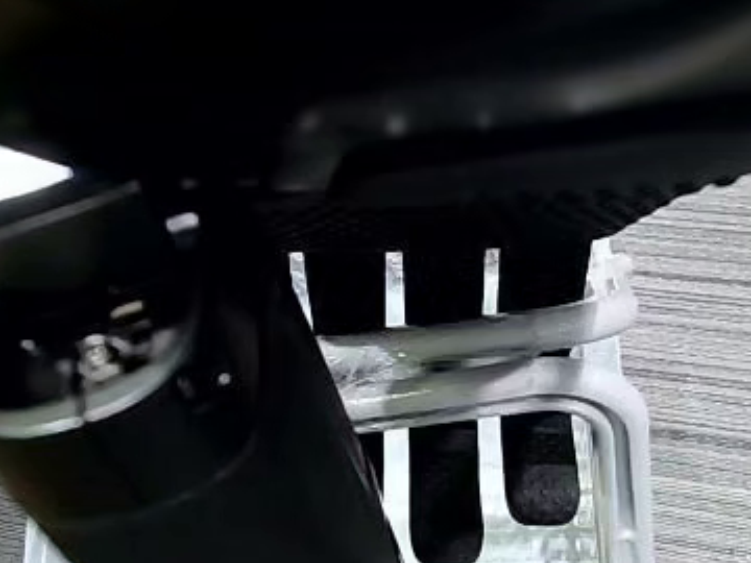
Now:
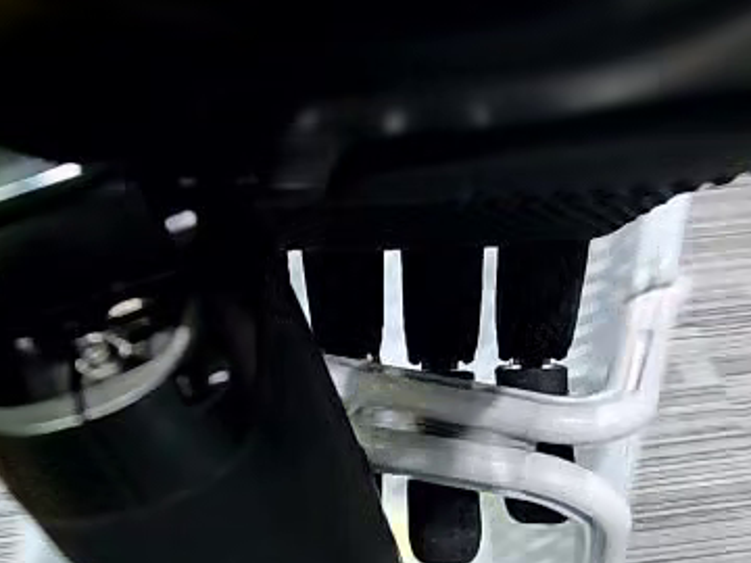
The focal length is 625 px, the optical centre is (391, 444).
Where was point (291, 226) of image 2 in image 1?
on the gripper
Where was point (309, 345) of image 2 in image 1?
on the gripper
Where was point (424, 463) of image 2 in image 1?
moved
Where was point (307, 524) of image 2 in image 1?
on the gripper
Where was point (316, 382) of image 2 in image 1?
on the gripper
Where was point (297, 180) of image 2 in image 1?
on the gripper
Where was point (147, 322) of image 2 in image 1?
on the gripper
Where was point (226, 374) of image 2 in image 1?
on the gripper
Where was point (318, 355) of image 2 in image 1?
on the gripper
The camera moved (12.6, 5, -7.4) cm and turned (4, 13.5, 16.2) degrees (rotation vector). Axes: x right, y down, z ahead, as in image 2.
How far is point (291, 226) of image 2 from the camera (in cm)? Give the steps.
Same point in image 1: it moves with the camera, so can't triangulate
Depth by eye ~ 6.2 cm
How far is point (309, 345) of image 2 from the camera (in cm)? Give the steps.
Same point in image 1: it moves with the camera, so can't triangulate
Depth by eye ~ 6.5 cm
